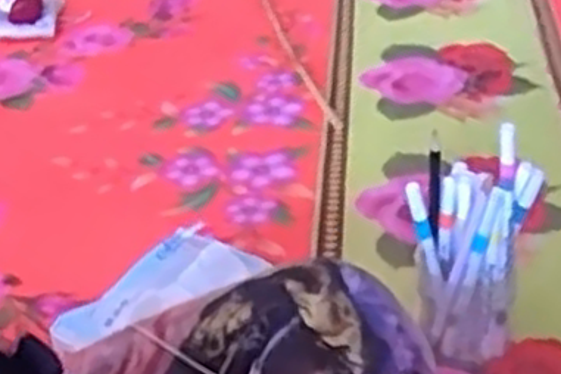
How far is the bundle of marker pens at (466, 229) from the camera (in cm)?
65.2
